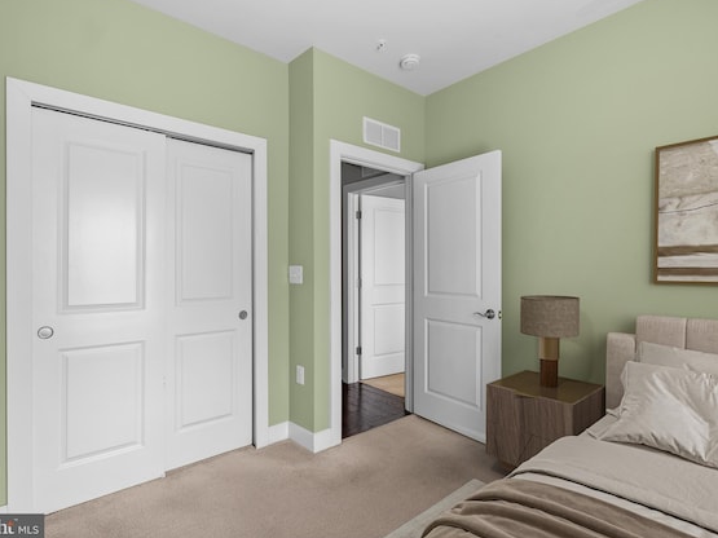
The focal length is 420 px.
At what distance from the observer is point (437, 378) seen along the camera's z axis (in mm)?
3293

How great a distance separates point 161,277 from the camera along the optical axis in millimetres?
2541

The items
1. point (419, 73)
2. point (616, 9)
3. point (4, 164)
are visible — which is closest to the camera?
point (4, 164)

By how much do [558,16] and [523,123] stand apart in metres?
0.66

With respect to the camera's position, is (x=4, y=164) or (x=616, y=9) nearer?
(x=4, y=164)

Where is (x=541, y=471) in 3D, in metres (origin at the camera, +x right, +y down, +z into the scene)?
(0.63, 0.70, 1.43)

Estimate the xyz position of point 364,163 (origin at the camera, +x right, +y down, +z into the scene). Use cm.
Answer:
(4, -81, 320)

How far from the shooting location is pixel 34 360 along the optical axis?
213 cm

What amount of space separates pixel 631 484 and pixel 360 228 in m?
3.52

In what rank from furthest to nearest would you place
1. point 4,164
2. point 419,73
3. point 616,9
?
point 419,73 → point 616,9 → point 4,164

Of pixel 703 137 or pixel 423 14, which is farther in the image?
pixel 423 14

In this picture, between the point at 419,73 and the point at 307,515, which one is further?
the point at 419,73

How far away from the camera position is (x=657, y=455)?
58.6 inches

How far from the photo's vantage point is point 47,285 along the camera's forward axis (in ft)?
7.13

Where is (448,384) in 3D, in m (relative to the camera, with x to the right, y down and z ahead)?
(0.69, 0.89, 3.21)

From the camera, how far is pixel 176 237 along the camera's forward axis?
2.63m

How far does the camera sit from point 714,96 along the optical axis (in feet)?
6.87

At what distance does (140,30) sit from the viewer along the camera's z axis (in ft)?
8.04

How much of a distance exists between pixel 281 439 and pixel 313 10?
2.84 meters

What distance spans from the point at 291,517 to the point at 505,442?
1.24 m

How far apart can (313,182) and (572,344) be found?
2004mm

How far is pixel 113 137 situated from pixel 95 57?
42 centimetres

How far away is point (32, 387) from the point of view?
212cm
